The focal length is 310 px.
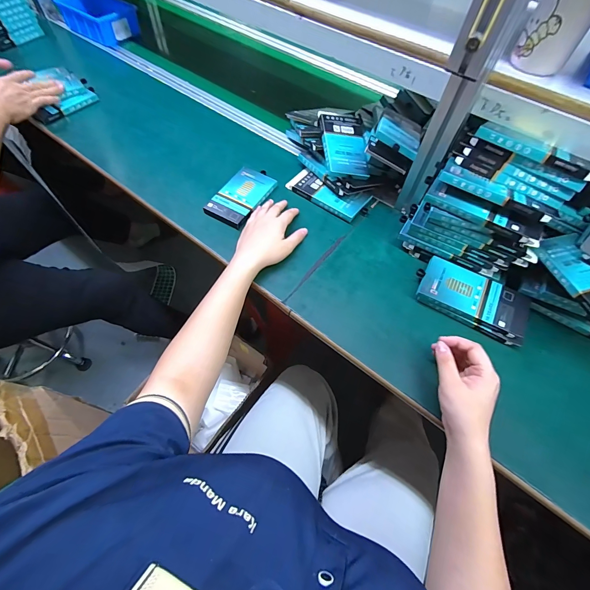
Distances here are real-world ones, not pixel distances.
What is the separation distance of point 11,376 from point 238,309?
1015 millimetres

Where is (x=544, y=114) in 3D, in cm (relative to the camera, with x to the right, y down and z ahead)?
(32.4, -23.5, 40.5)

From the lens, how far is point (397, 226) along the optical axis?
56.7cm

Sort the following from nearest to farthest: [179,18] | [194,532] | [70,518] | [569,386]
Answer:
[70,518] → [194,532] → [569,386] → [179,18]

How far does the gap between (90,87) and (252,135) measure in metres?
0.400

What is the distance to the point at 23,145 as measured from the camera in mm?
749

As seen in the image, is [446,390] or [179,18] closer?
[446,390]

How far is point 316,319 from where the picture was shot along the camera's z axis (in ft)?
1.600

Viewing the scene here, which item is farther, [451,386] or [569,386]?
[569,386]

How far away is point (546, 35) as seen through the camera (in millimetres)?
367

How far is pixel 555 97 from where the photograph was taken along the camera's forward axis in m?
0.393

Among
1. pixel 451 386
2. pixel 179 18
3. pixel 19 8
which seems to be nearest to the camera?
pixel 451 386

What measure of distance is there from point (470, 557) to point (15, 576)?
39.8 centimetres

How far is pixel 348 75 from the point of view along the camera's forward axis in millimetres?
825

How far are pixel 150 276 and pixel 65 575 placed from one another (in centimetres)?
121.0

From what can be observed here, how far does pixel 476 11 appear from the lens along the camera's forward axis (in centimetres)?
31.6

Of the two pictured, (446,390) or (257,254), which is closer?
(446,390)

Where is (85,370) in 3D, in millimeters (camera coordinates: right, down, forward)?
(-751, 268, 1101)

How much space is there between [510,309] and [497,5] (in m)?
0.362

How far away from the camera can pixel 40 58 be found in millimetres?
889

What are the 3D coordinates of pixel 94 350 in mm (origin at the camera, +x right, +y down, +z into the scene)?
(-723, 198, 1103)

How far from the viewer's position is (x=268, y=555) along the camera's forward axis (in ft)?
0.765

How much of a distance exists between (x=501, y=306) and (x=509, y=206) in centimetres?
14.7
